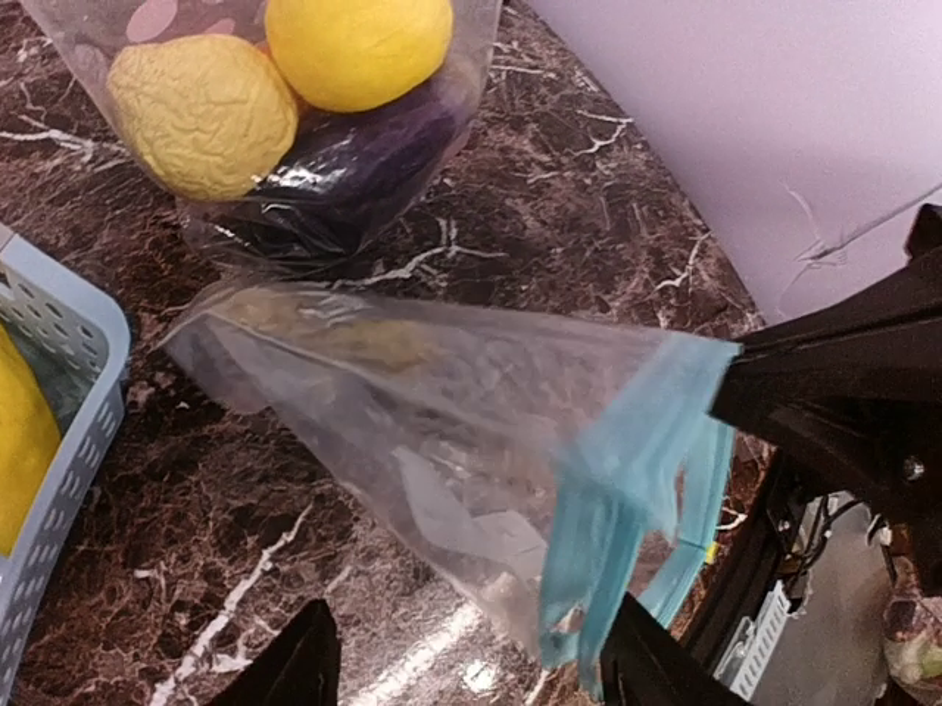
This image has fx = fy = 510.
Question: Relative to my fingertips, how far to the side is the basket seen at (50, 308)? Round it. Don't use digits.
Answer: fifteen centimetres left

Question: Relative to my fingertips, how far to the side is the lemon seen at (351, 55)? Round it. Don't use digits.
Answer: four centimetres left

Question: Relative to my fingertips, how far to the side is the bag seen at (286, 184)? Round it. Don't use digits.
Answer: eight centimetres left

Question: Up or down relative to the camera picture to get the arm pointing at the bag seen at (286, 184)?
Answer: up

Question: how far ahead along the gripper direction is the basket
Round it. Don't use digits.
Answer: seven centimetres

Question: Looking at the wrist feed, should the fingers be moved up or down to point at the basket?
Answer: up

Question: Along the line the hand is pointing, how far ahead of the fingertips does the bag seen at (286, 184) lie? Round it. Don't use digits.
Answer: fifteen centimetres

